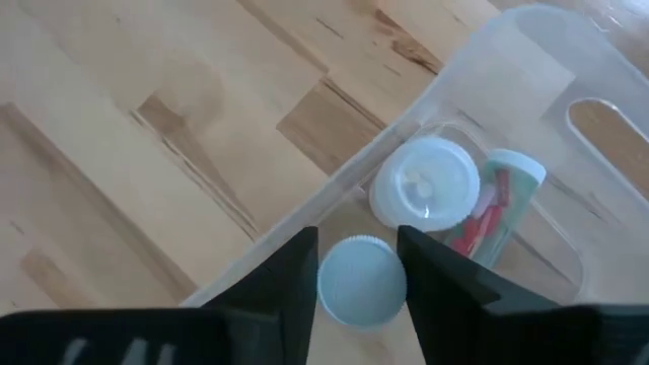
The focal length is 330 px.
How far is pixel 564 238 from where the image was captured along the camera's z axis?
0.550 ft

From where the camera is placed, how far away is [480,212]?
0.156 meters

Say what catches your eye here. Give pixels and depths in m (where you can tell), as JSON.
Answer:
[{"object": "white-capped bottle", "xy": [426, 185], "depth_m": 0.118}, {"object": "light teal cap", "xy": [362, 282], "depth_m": 0.091}, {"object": "clear bin", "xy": [527, 61]}]

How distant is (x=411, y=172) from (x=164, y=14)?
0.164 metres

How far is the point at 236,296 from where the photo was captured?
61mm

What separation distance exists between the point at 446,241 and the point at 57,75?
0.739 feet

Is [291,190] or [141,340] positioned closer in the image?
[141,340]

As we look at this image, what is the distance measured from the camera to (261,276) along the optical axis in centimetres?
7.0

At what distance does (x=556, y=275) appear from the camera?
6.54 inches

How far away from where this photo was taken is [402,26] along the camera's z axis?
7.04 inches

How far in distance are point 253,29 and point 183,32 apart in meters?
0.039

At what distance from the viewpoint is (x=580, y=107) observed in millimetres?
173

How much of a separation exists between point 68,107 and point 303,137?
0.130 m

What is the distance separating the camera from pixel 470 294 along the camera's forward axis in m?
0.062

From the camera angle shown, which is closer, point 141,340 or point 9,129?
point 141,340

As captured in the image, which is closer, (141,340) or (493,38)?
(141,340)

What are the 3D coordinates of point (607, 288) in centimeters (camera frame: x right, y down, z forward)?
(14.0, 5.4, 16.5)

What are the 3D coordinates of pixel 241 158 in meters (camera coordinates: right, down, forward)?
(-0.048, -0.012, 0.174)
